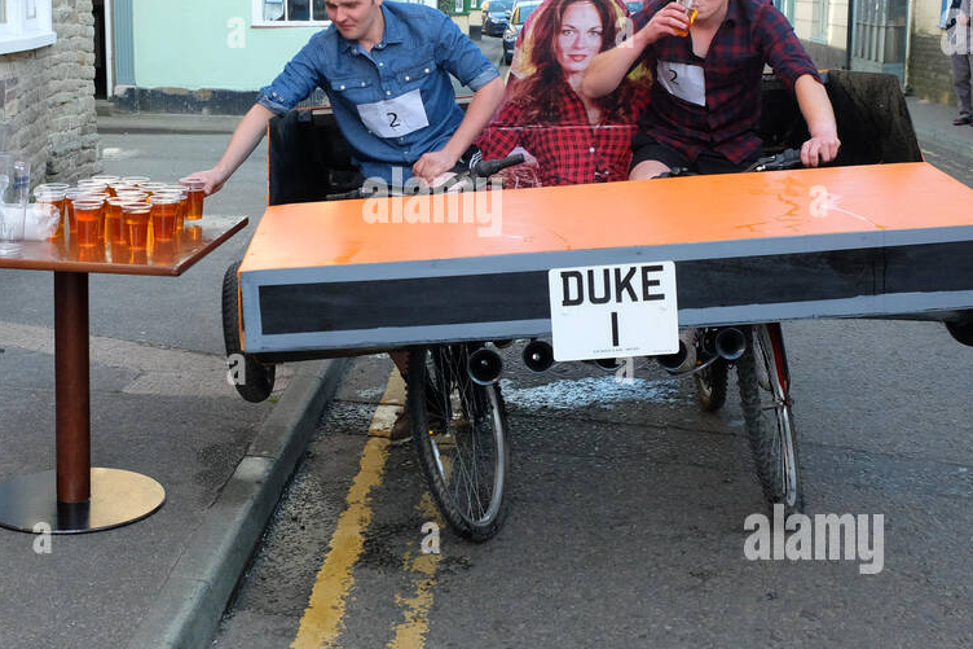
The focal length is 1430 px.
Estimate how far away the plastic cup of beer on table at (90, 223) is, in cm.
437.1
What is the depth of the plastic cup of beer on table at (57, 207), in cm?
452.3
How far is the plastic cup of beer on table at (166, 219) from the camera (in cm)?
441.0
